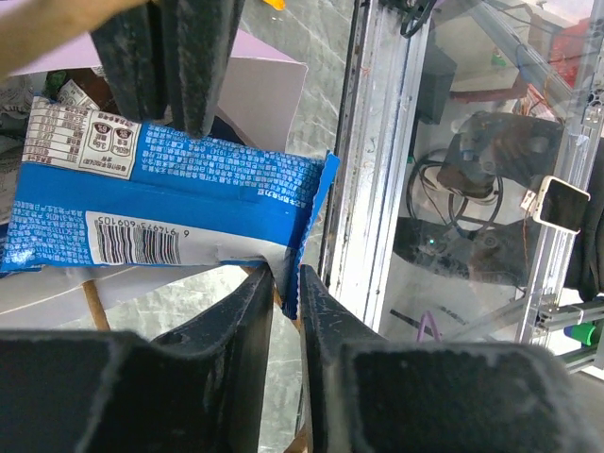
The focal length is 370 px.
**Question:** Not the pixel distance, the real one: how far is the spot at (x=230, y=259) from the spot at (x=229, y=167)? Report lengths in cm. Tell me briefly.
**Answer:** 2.9 centimeters or so.

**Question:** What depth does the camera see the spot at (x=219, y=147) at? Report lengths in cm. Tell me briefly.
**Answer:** 11.2 centimeters or so.

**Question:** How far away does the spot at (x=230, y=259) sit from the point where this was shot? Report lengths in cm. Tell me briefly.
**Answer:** 11.9 centimeters.

